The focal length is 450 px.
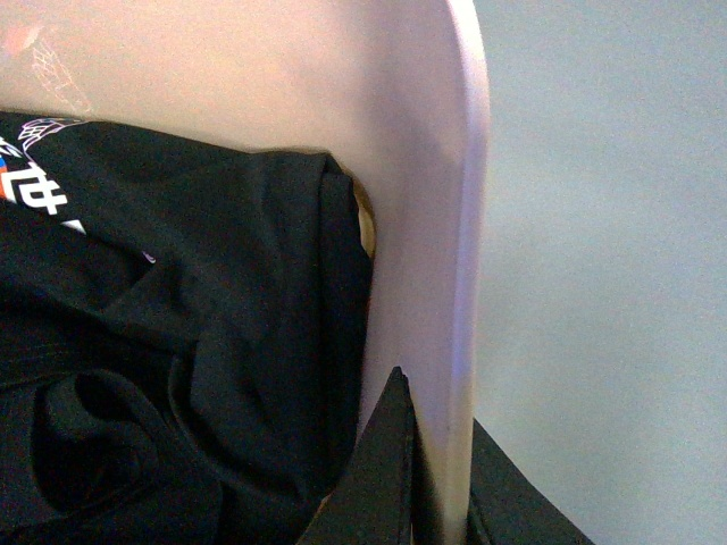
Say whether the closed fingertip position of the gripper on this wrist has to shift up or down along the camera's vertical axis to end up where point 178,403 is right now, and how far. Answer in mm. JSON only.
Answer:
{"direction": "down", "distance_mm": 34}

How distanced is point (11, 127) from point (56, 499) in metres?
0.174

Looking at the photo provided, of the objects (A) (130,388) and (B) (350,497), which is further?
(A) (130,388)

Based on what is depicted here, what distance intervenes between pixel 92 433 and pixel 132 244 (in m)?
0.088

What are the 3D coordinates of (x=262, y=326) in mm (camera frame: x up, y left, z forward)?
(-21, 43, 191)

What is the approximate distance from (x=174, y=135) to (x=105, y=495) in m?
0.171

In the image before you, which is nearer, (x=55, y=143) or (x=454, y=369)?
(x=454, y=369)

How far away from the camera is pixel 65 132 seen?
0.210m

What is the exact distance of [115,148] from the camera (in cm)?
21.2

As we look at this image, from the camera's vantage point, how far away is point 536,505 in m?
0.064

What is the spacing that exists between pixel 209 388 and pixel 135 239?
8.1cm

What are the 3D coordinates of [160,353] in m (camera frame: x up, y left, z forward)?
(-0.037, 0.098, 0.218)

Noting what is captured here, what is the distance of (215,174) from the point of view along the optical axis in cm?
20.6

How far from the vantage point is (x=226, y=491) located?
0.672ft

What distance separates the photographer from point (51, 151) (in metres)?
0.210

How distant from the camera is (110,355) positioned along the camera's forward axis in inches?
8.59

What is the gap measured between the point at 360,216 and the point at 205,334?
0.087 m

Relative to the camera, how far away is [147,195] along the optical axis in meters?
0.204

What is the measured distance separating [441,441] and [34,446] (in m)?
0.197

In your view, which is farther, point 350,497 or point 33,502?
point 33,502

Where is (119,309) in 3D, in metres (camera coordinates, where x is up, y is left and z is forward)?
(-0.014, 0.111, 0.205)

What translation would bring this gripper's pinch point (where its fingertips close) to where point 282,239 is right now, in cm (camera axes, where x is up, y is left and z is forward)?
(3.9, 4.3, 9.5)

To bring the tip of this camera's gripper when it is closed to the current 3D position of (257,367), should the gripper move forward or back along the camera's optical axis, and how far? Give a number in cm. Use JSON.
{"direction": "forward", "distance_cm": 9.3}

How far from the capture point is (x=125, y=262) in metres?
0.220

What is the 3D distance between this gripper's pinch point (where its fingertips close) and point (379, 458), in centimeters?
3.0
